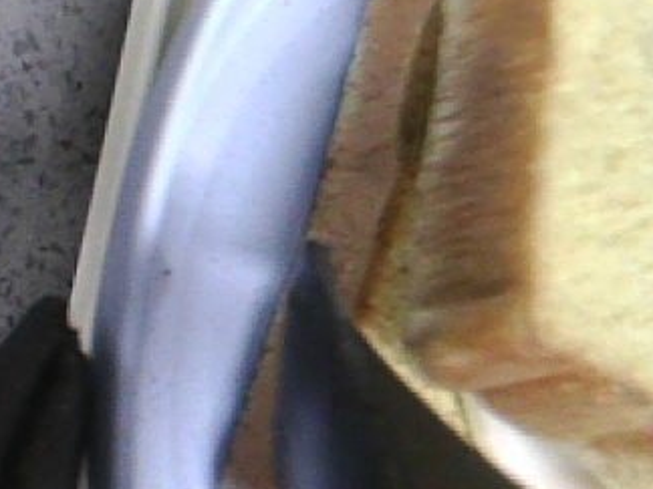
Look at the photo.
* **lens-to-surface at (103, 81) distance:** 16.6 cm
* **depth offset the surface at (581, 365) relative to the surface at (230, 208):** -2.6 cm
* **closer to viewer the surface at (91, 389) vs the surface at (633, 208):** The surface at (91, 389)
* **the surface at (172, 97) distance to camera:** 13.1 cm
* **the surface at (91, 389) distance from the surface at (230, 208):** 4.9 cm
